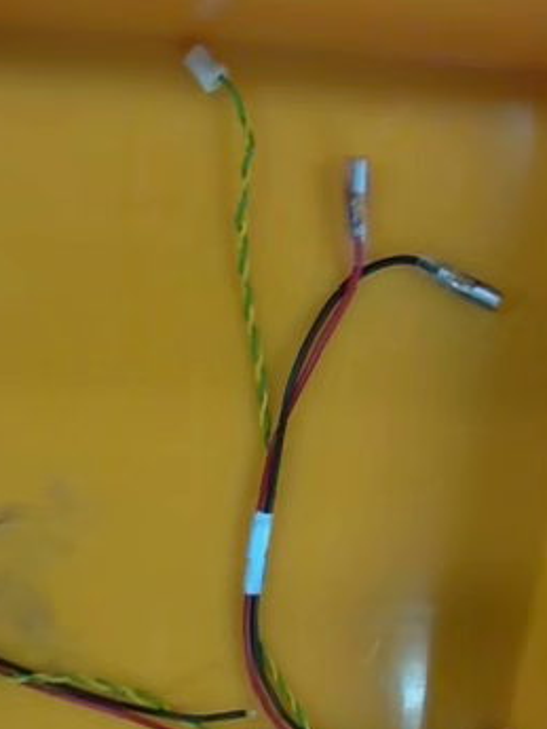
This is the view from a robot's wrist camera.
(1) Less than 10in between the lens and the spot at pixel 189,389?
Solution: Yes.
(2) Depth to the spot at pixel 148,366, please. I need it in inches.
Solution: 7.5in.
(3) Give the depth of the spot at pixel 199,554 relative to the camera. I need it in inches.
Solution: 8.1in.
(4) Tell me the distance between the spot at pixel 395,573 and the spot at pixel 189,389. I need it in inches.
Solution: 2.9in.
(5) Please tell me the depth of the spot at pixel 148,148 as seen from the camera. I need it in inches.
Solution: 7.0in.
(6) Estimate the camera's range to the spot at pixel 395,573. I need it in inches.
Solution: 8.4in.
